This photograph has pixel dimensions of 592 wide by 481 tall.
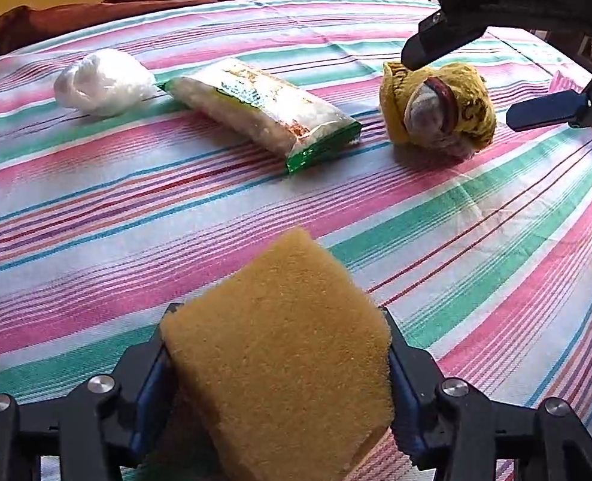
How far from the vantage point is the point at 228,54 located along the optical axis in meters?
0.262

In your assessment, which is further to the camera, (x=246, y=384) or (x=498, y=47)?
(x=498, y=47)

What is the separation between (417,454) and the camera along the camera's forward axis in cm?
6.6

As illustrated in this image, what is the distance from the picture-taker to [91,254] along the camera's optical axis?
0.437 feet

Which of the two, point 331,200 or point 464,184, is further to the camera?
point 464,184

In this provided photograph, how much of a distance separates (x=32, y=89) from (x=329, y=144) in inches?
8.82

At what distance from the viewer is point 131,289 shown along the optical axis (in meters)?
0.128

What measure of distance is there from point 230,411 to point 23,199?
146 mm

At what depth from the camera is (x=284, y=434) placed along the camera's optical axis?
82 millimetres

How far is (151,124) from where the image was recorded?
19.1 cm

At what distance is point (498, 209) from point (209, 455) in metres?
0.185

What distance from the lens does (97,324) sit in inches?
4.56

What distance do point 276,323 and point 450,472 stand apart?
5.9 cm

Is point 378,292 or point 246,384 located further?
point 378,292

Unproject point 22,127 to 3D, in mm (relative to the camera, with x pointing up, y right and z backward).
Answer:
(70, -174, -178)

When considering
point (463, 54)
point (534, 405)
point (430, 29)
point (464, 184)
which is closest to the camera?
point (534, 405)

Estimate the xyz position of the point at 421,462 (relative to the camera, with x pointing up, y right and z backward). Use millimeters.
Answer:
(-48, 27, -65)

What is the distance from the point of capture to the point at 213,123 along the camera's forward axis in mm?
201

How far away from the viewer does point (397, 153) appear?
206 millimetres

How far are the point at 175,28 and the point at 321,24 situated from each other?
150 mm

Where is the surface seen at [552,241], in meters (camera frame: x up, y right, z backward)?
(-0.003, 0.148, -0.174)

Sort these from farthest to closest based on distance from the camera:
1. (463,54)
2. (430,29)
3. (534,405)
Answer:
(463,54) > (430,29) > (534,405)

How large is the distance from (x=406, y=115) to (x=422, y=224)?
6.4 centimetres
